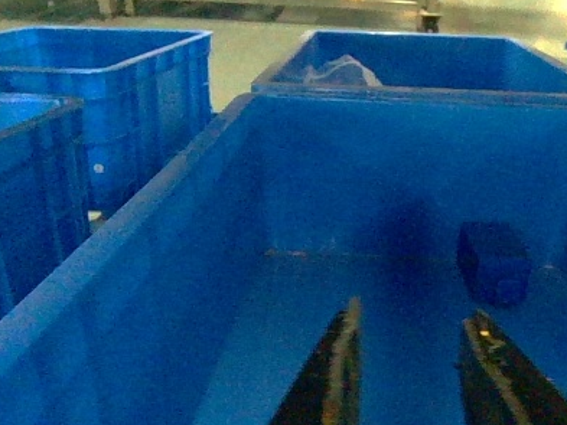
[INFO] the surface at (x=295, y=309)/the surface at (x=270, y=225) farther from lens: the surface at (x=270, y=225)
[INFO] depth order the surface at (x=91, y=242) vs the surface at (x=534, y=327) - farther: the surface at (x=534, y=327)
[INFO] sensor-to-surface at (x=80, y=226) distance: 51.4 cm
